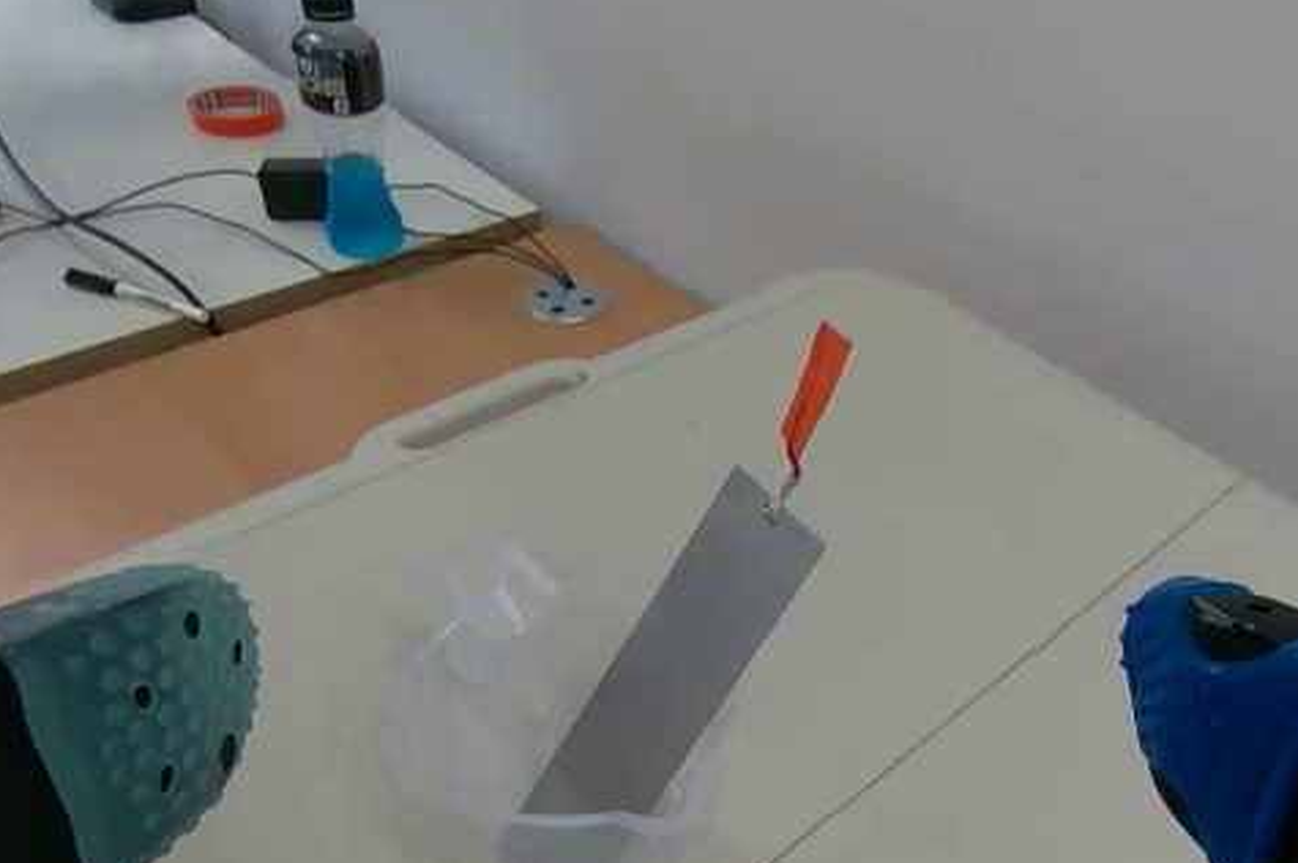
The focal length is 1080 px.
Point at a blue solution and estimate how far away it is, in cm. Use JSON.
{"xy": [364, 225], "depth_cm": 96.5}
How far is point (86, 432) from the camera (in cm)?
78.1
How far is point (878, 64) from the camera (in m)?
0.742
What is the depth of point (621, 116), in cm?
95.3
